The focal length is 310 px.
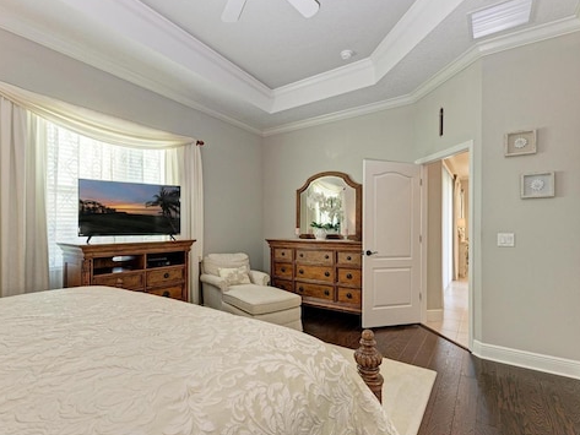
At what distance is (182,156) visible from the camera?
149 inches

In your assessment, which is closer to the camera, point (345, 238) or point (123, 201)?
point (123, 201)

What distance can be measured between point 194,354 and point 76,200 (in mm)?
2688

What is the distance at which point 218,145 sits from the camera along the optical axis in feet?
14.5

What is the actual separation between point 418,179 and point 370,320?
183cm

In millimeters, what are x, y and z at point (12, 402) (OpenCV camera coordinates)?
(-630, 421, 682)

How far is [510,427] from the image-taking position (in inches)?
74.3

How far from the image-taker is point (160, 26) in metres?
2.85

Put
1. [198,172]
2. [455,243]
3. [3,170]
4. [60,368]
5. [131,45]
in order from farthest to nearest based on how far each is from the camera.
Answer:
[455,243] > [198,172] > [131,45] > [3,170] > [60,368]

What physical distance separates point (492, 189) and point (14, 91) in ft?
13.2

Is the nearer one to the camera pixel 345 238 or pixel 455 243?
pixel 345 238

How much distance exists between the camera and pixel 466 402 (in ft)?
7.07

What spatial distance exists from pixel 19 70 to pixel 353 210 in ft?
12.3

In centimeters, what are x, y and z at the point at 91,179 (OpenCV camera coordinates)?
(-188, -36, 291)

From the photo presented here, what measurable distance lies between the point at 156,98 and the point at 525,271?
4067 millimetres

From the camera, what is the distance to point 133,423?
63 cm

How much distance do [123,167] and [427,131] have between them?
3.47 metres

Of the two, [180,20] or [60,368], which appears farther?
[180,20]

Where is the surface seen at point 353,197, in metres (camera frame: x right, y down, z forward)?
(0.88, -0.27, 4.39)

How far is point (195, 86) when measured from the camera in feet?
11.6

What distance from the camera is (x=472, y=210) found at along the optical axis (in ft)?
10.1

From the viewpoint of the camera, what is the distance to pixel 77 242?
294 centimetres

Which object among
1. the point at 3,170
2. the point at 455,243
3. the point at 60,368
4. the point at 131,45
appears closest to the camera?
the point at 60,368
